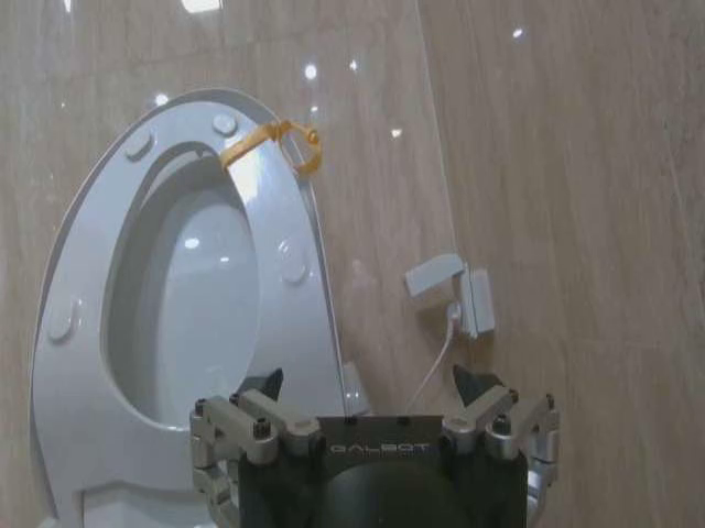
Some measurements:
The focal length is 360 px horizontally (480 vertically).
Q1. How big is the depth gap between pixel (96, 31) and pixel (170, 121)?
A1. 31.7 centimetres

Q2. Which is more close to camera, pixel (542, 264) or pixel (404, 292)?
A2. pixel (542, 264)

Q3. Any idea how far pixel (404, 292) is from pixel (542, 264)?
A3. 34.5 centimetres

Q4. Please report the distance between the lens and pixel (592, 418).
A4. 42.6 centimetres

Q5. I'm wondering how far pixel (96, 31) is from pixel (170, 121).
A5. 53.7 centimetres

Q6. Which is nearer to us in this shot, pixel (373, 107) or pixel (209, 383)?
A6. pixel (209, 383)

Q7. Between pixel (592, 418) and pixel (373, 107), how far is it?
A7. 65.1 centimetres

